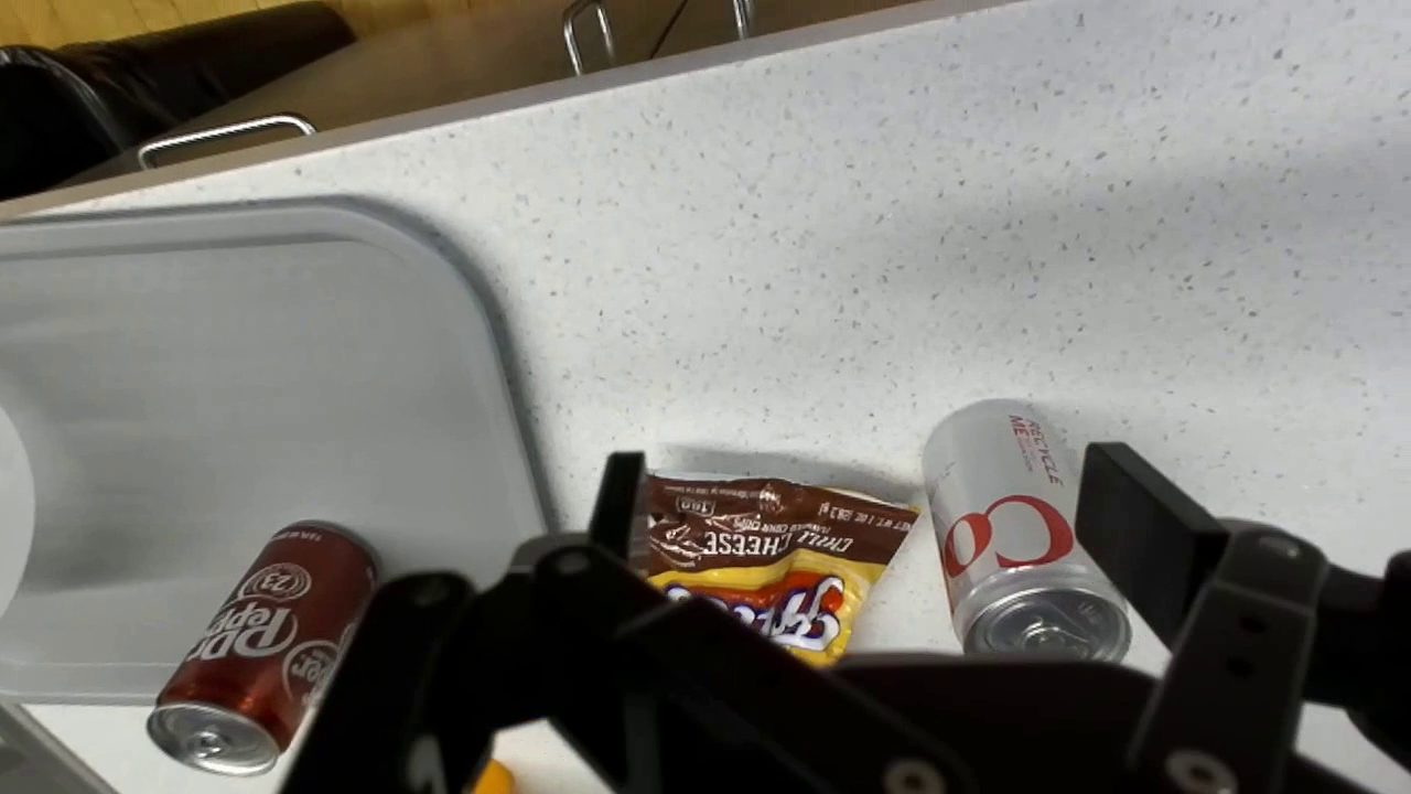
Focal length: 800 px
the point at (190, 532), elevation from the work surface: 0 centimeters.
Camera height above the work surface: 29 centimeters.
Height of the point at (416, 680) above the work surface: 23 centimeters.
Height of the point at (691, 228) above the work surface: 0 centimeters.
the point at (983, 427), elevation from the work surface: 2 centimeters.
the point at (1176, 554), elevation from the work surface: 19 centimeters.
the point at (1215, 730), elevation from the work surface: 24 centimeters.
